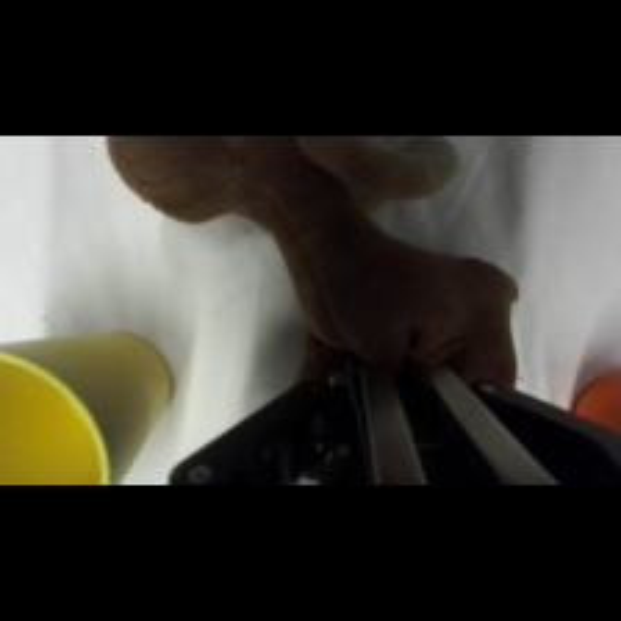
From the viewpoint of this photo, the deer at (x=375, y=264) is 13.2 centimetres away.
In the depth comparison of pixel (x=151, y=259) and pixel (x=98, y=383), the closer one is pixel (x=98, y=383).
The camera is separated from pixel (x=239, y=248) by 17.6 centimetres.
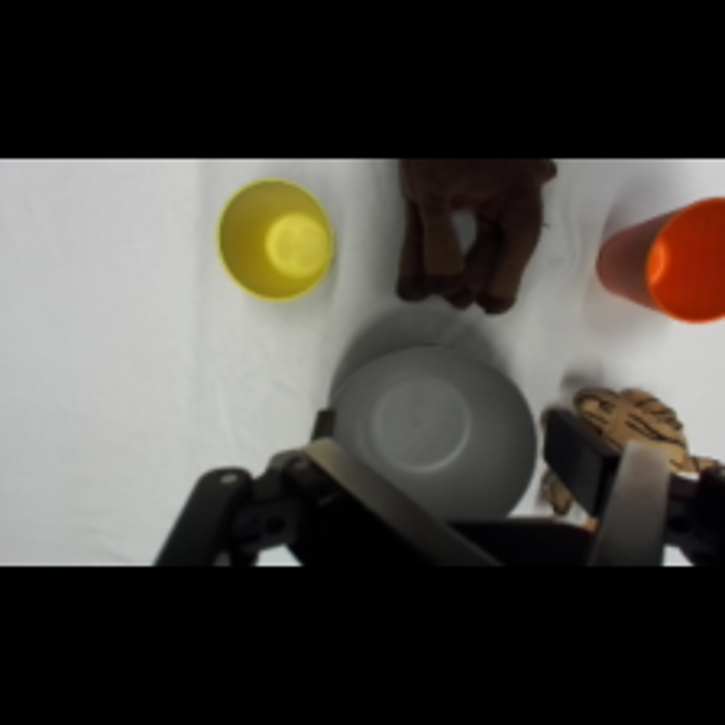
From the viewpoint of this photo, the table at (x=114, y=357) is 36.5 centimetres away.
In the depth comparison of pixel (x=89, y=221) and the deer at (x=513, y=231), the closer one is the deer at (x=513, y=231).
The camera is separated from the orange cup at (x=668, y=260) by 32.6 centimetres.
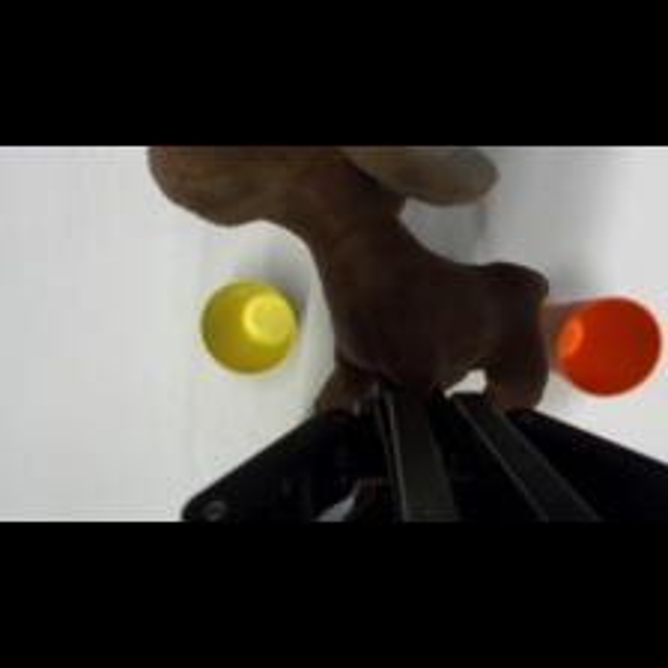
From the viewpoint of this photo, the orange cup at (x=609, y=344) is 32.2 centimetres away.
In the depth comparison of pixel (x=547, y=237) and pixel (x=395, y=320), the closer one is pixel (x=395, y=320).
The camera is separated from the small yellow cup at (x=249, y=329) by 36.9 centimetres.
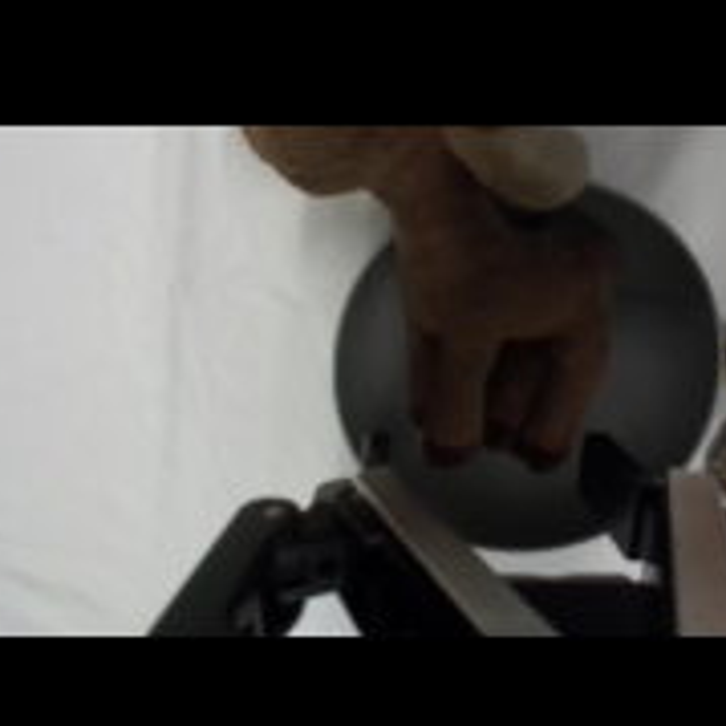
From the viewpoint of this photo, the bowl at (x=371, y=363) is 26.5 centimetres away.
In the depth comparison of pixel (x=91, y=411) and the deer at (x=500, y=294), the closer one is the deer at (x=500, y=294).
The camera is separated from pixel (x=663, y=269) by 22.1 centimetres.
